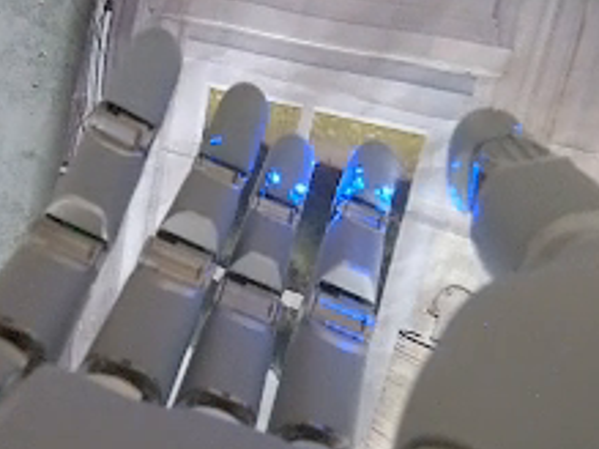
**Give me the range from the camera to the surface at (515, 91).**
around 0.391 m

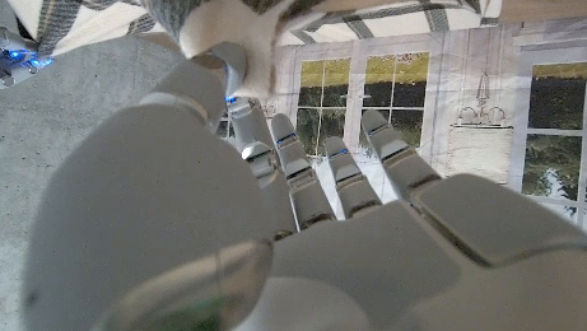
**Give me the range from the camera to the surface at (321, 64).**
around 0.807 m

